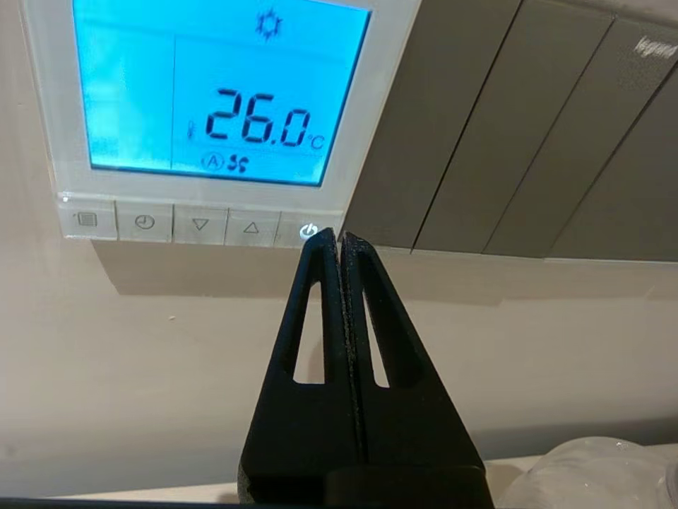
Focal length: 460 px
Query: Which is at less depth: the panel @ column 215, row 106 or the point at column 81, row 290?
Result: panel @ column 215, row 106
